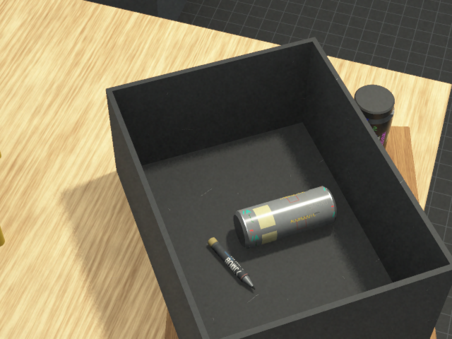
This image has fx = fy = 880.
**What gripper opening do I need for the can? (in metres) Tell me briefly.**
Around 0.052 meters across.

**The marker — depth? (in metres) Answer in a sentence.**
It's about 1.170 meters away.

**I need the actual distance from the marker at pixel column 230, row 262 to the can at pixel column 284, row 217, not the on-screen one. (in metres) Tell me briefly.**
Straight line: 0.094 meters.

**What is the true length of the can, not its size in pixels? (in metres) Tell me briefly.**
Somewhere around 0.139 meters.

